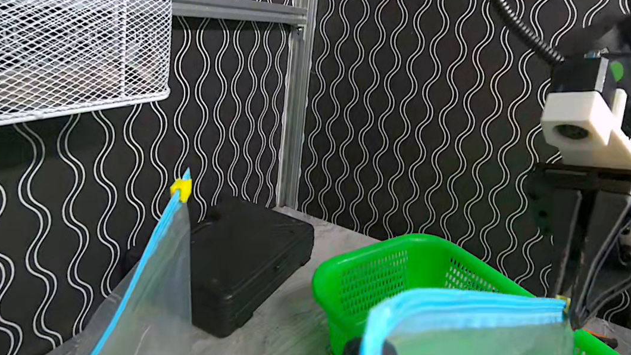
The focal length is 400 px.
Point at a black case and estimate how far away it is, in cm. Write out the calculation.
Position in the image: (249, 245)
Opposite edges: (201, 222), (271, 293)
Apparent span = sqrt((271 - 201)^2 + (293 - 222)^2) = 100 px
Real span: about 16.4 cm
Distance from the camera = focal length * real span / apparent span = 400 * 16.4 / 100 = 65.6 cm
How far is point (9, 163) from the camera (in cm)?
41.9
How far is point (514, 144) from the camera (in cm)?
74.4
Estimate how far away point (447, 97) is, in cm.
77.4
